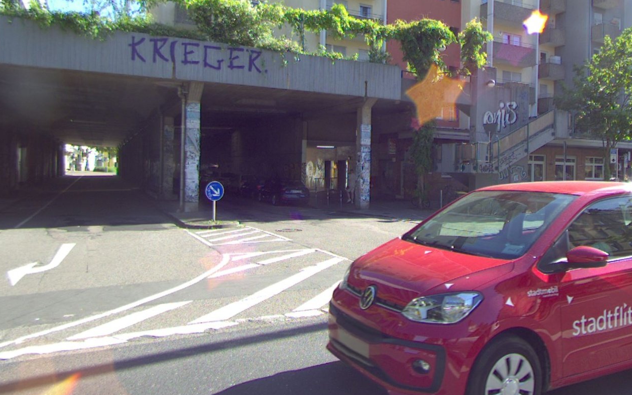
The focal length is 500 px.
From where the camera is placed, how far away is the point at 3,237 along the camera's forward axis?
1256 cm

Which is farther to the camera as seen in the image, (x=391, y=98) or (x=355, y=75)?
(x=391, y=98)

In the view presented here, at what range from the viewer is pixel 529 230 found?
16.2 ft

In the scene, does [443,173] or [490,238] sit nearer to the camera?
[490,238]

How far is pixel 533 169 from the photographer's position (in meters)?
31.8

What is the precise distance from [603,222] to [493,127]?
22.0 metres

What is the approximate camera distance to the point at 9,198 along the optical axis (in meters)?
25.5

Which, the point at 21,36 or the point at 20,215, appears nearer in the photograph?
the point at 21,36

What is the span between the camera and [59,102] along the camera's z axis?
2922cm

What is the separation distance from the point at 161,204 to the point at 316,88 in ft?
28.2

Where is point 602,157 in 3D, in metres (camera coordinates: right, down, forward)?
(16.76, -2.21, 27.66)

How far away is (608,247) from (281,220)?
13.8 m

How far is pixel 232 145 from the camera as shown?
43998mm

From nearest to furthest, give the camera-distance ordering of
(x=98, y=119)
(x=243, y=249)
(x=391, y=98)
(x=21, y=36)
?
(x=243, y=249) → (x=21, y=36) → (x=391, y=98) → (x=98, y=119)

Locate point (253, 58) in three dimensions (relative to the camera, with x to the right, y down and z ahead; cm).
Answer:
(-239, -524, 1941)

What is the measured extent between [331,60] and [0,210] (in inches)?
568

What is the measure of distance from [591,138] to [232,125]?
93.4 ft

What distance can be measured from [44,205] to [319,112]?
13.6m

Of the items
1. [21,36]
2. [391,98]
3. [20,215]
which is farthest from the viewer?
[391,98]

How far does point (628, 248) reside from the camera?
322cm

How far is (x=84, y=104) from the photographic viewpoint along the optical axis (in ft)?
97.5

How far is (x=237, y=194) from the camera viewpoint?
3184 cm

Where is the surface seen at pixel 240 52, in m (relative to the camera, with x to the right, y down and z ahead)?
(-2.87, -5.39, 19.19)
